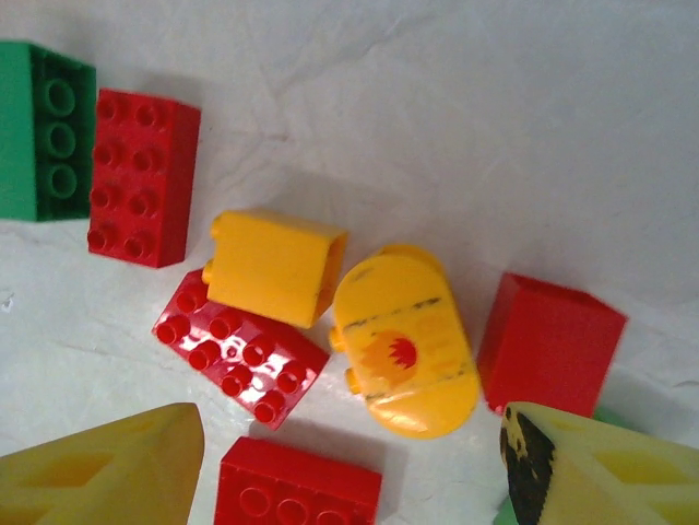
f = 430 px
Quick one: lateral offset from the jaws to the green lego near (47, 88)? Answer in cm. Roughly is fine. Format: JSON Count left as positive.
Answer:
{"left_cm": 11}
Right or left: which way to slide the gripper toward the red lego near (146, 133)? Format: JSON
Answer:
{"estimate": "left"}
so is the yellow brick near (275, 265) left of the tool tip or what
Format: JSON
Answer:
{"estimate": true}
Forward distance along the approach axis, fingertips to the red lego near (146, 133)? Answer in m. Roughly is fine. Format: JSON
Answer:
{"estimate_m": 0.09}
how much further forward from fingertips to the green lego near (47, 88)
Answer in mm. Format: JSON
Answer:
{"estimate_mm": 101}
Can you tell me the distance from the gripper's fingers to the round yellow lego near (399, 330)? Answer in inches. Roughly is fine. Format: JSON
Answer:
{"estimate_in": 2}
